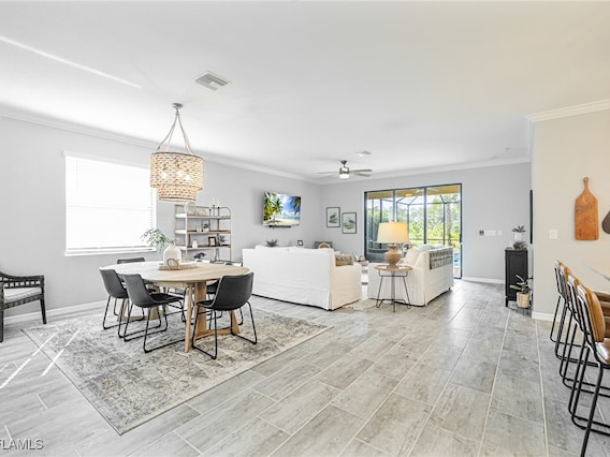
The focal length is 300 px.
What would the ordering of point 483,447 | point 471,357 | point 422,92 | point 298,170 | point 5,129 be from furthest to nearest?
point 298,170 > point 5,129 > point 422,92 > point 471,357 > point 483,447

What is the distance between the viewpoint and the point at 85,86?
332 cm

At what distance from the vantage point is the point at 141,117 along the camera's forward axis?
421 centimetres

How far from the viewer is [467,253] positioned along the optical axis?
7.18m

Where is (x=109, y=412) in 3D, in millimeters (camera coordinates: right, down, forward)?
(-1324, 1248, 2098)

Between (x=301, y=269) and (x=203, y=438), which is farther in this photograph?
(x=301, y=269)

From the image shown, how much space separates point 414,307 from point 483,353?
176 cm

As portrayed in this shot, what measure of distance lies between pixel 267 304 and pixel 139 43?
3.79 metres

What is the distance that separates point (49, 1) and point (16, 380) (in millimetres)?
2908

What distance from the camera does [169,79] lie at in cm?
314

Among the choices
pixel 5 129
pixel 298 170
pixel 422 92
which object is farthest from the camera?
pixel 298 170

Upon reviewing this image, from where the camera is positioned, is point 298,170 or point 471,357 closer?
point 471,357

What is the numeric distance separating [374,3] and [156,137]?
4310 mm

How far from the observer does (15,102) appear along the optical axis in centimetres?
377

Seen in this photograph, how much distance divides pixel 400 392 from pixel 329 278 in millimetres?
2369

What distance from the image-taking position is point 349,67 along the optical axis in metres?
2.89

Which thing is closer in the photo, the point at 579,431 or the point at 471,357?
the point at 579,431

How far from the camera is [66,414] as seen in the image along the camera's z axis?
2106mm

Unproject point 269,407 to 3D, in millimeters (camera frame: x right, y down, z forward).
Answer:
(-247, 1246, 2128)

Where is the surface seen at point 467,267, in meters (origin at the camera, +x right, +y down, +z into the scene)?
(3.90, 0.94, 7.17)

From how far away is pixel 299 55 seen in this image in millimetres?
2688

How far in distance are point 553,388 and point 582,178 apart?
2.87 m

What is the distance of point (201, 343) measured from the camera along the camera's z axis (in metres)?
3.32
